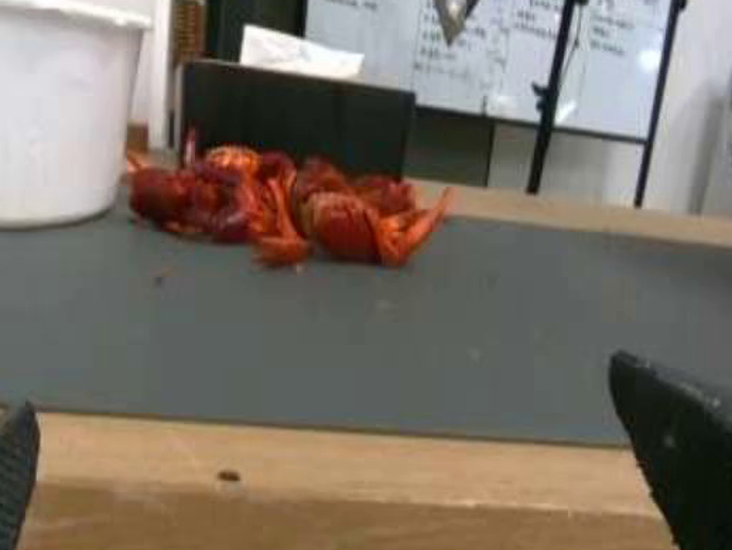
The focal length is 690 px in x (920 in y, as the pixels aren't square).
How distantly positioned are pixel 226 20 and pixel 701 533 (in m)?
0.900

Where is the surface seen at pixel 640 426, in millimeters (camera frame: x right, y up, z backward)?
(44, -19, -119)

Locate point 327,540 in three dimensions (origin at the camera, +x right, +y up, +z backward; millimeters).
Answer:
(-10, -52, -176)

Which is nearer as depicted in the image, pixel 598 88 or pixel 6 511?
pixel 6 511

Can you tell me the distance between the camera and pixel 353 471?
0.611 feet

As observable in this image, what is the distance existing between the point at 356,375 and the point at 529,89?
101.14 inches

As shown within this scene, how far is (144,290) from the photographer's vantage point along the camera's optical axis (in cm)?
28.8

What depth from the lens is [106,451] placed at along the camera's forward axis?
0.551ft

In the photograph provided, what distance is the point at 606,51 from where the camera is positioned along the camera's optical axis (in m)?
2.796

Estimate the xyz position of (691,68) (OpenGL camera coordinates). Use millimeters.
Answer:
(1282, 612, -3009)

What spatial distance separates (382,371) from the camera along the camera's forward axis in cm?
25.2

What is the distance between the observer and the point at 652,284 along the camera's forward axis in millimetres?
483

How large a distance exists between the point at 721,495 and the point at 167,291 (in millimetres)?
238

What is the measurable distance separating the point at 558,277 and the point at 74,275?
29.9 centimetres

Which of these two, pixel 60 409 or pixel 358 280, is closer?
pixel 60 409

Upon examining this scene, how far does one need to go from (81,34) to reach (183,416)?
0.687 ft

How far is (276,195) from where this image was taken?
0.399 m

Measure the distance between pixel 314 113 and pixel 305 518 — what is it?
0.535m

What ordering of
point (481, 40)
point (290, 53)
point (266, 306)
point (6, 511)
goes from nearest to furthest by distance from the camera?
point (6, 511) → point (266, 306) → point (290, 53) → point (481, 40)

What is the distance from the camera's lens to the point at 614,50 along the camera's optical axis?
2804 mm

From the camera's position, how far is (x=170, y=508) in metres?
0.162

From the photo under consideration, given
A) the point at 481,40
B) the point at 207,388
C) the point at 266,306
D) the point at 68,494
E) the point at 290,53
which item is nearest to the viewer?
the point at 68,494
